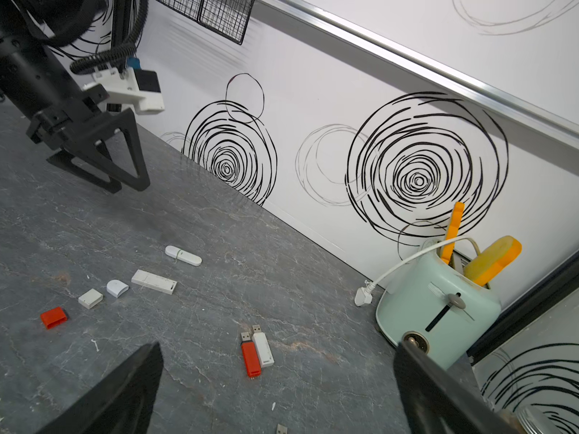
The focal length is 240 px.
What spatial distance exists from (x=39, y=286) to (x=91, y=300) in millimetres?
59

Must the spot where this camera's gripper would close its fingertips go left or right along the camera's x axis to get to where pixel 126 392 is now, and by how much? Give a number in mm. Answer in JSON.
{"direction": "left", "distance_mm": 45}

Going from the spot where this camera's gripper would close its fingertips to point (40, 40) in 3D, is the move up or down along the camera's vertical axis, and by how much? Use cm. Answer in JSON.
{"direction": "up", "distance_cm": 20.7}

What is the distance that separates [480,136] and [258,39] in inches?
21.13

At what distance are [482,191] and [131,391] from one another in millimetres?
656

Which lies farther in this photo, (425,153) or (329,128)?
(329,128)

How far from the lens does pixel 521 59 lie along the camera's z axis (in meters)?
0.453

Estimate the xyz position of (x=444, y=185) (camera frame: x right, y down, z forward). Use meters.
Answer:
(0.342, -0.065, 0.555)

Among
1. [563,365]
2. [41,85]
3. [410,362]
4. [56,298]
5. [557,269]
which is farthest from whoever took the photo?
[557,269]

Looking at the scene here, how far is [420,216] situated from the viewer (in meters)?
0.590

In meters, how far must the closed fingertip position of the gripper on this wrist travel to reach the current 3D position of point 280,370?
0.267

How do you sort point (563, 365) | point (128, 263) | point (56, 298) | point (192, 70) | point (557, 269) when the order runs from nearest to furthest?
point (56, 298) → point (128, 263) → point (563, 365) → point (557, 269) → point (192, 70)

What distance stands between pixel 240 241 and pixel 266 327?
18.4cm

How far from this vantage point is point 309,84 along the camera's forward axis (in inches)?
23.18

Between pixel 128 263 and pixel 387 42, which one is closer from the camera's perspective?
pixel 128 263

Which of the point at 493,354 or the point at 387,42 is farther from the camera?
the point at 493,354

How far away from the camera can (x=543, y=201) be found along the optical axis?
0.502m

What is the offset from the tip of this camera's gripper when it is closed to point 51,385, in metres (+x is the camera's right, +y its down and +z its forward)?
(-0.212, 0.093, 0.115)

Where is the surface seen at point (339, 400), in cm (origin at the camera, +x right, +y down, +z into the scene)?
(6.6, 22.8, 32.7)

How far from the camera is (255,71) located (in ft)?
2.038

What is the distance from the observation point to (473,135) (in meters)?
0.510

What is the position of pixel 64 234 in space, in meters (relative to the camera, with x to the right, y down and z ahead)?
(-0.322, 0.023, 0.332)

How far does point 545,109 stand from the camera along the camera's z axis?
45.8 cm

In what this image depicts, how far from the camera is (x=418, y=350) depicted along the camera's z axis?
88 mm

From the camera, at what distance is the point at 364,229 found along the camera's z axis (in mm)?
636

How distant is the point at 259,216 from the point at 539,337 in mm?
617

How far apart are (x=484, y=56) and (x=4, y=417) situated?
0.785 meters
